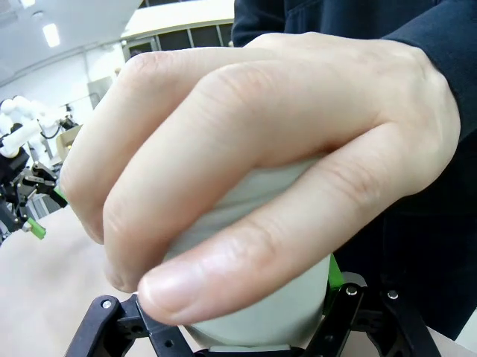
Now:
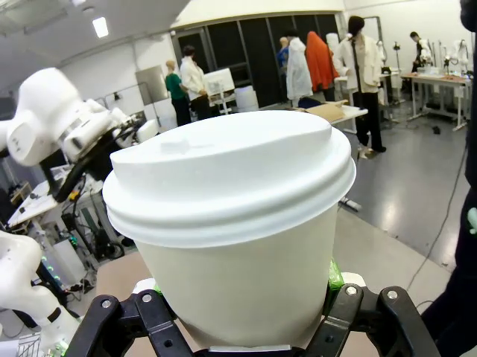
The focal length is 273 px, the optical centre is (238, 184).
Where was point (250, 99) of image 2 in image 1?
hidden
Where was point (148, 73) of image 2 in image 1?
[99, 84]
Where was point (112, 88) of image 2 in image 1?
[64, 100]
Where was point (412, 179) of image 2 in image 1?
hidden
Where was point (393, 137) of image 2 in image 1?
hidden
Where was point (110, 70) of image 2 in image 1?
[62, 81]
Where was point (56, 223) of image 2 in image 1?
out of view
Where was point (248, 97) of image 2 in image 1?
hidden
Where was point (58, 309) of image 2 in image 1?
out of view
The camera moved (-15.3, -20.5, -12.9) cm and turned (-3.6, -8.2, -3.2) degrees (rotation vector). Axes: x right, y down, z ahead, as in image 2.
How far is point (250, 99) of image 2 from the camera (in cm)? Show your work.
Same point in image 1: hidden, so can't triangulate
Depth ≈ 445.7 cm
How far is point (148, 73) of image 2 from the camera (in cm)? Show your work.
Same point in image 1: (99, 84)
Lens distortion: too large to triangulate
Depth ≈ 559.9 cm
